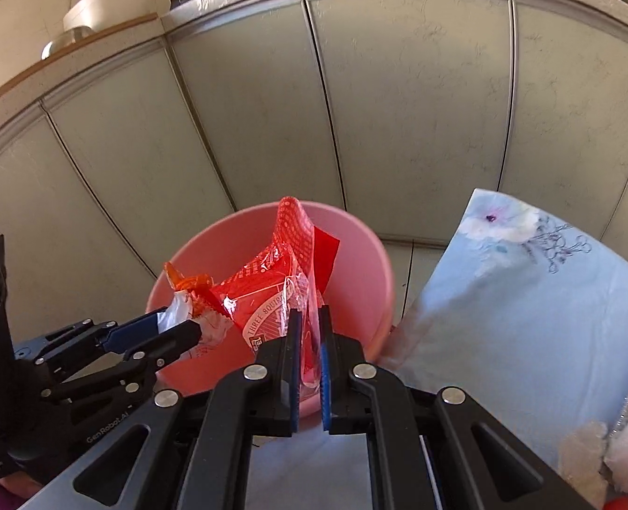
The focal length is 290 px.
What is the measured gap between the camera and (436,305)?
19.7 cm

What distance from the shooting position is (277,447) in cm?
15.5

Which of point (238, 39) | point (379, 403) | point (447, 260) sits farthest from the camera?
point (238, 39)

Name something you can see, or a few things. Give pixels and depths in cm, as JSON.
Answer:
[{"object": "bin", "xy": [353, 251], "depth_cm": 27.7}, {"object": "red wrapper", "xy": [259, 293], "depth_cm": 15.5}, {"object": "light blue floral cloth", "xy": [517, 307], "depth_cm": 18.1}]

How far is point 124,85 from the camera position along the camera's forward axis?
454 mm

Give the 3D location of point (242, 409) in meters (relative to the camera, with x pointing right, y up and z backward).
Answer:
(-0.017, -0.038, -0.063)

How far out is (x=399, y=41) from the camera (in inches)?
16.30

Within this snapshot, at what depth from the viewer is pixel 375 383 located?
0.245 ft

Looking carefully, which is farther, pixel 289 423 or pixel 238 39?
pixel 238 39

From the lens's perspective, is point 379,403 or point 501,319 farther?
point 501,319

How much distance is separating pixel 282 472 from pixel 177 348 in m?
0.100

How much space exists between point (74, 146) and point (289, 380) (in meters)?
0.605

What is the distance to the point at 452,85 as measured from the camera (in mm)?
444

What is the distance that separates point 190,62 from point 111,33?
235 mm

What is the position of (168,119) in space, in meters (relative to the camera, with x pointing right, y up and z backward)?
(-0.367, 0.338, -0.603)

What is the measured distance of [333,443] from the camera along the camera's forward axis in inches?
5.66

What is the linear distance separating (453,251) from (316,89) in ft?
1.587

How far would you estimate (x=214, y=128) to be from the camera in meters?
0.701
